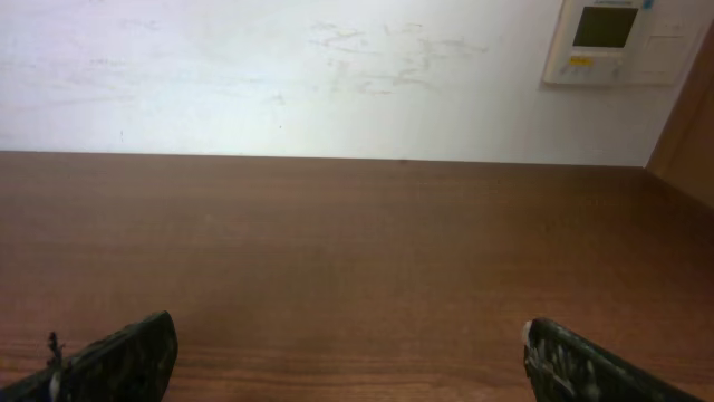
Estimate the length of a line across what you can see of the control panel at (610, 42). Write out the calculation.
Real span: about 20.8 cm
Opposite edges: (552, 42), (686, 42)
Span in the image = 686 - 552 = 134 px
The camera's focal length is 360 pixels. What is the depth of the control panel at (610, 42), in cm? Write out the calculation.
Depth = focal length * real span / span in the image = 360 * 20.8 / 134 = 55.9 cm
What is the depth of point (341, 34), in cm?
53.6
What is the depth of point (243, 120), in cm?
59.6
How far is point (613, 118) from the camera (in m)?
0.610
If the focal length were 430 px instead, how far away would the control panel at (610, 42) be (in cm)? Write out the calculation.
Depth = focal length * real span / span in the image = 430 * 20.8 / 134 = 66.7 cm
